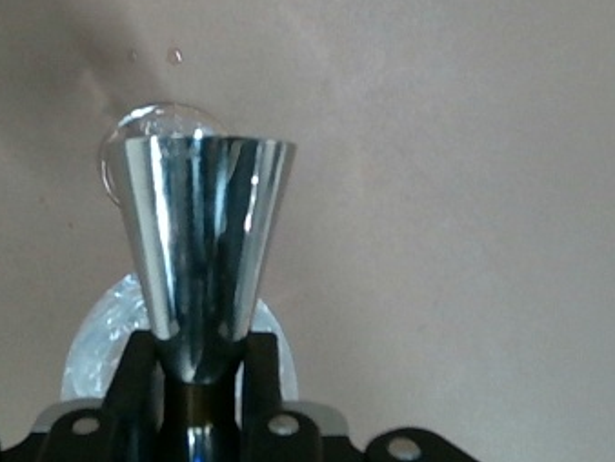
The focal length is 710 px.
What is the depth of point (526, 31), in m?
0.339
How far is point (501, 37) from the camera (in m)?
0.339
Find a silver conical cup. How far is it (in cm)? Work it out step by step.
Position in the image: (197, 195)
Opposite edges: (201, 137), (201, 382)
Size in pixels = 382 - 137 = 245 px
Real size: about 5.0 cm
Depth = focal length * real size / size in pixels = 710 * 5.0 / 245 = 14.5 cm
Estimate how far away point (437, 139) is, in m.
0.364
